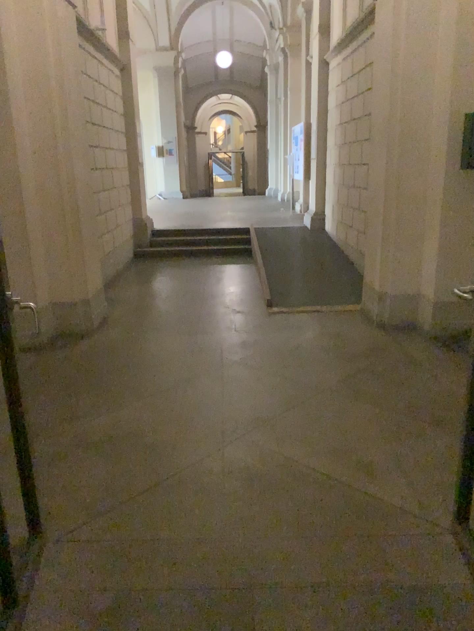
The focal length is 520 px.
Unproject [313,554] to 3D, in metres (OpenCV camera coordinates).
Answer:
(0.30, 0.96, 2.05)

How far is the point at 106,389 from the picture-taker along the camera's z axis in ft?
11.8

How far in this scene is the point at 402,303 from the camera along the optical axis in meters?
4.68

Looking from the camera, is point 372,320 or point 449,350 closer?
point 449,350

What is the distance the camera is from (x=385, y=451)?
2750 millimetres

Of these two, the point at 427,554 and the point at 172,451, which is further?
the point at 172,451

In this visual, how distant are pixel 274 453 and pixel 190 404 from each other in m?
0.78

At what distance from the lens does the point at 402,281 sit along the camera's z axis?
4.63 metres

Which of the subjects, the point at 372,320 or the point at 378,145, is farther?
the point at 372,320

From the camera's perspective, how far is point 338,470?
102 inches

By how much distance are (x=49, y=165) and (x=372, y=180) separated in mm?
2822

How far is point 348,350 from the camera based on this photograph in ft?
13.9

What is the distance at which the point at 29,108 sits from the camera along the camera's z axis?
4.11 meters

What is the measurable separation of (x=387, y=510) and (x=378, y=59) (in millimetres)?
3943

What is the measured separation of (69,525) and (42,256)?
273cm

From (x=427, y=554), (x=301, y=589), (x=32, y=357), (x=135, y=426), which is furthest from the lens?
(x=32, y=357)

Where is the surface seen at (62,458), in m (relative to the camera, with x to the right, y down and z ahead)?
(-0.91, 0.79, 2.75)

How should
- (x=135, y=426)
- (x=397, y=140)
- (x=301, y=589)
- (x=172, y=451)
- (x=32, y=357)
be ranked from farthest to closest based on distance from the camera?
(x=397, y=140), (x=32, y=357), (x=135, y=426), (x=172, y=451), (x=301, y=589)

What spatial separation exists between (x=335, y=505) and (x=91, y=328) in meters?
3.21

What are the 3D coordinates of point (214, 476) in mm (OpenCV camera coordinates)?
(-104, 824, 2580)

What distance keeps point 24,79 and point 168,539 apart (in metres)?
3.58

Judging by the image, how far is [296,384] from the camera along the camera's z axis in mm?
3617

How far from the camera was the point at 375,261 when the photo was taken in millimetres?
4797
